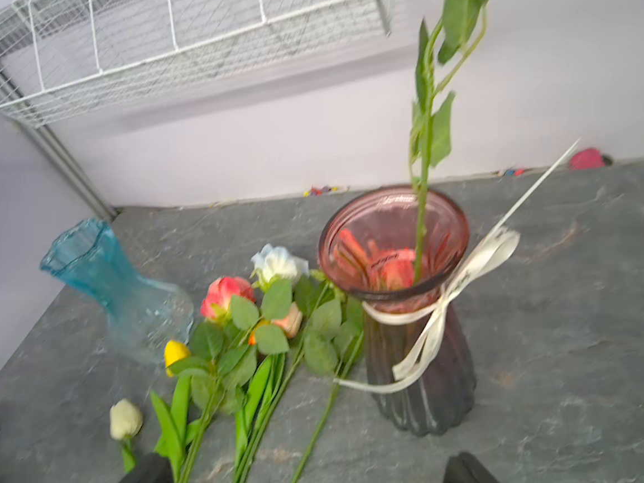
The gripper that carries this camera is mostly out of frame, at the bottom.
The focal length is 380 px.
How far does the camera sit from the yellow tulip seen at (176,350)? Answer: 19.5 inches
How far off is the maroon vase from whoever took this picture? Answer: 11.3 inches
Looking at this frame, should the TCP go left to align with the yellow tulip seen at (176,350)? (yes/no) Answer: yes
The gripper must shift which way to line up with the maroon vase, left or right? Answer: right
